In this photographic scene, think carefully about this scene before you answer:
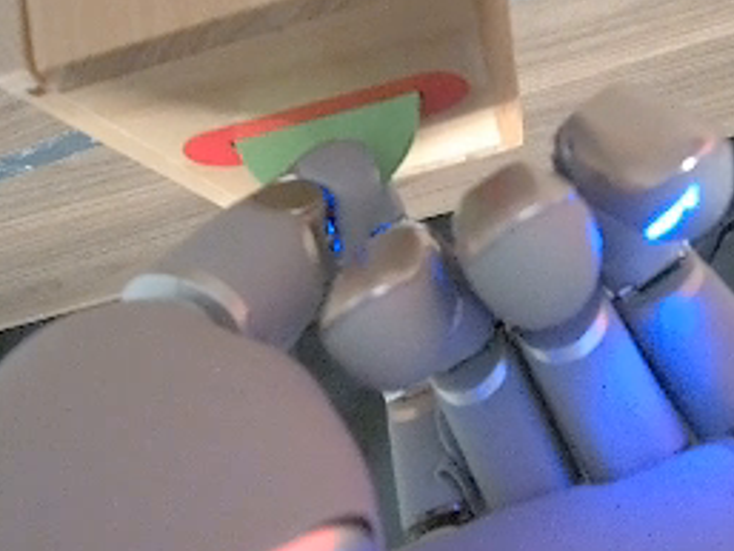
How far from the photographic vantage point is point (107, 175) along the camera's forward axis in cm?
38.7

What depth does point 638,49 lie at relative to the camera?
12.88 inches

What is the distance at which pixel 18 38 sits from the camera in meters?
0.125

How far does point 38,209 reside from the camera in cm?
41.9

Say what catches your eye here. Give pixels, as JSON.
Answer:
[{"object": "small green coin", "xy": [338, 127]}]

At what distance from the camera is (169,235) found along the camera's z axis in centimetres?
48.7

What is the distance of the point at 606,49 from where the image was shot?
32.3cm

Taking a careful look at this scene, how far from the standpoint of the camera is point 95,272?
0.546 meters

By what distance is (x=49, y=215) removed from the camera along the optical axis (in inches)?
16.89
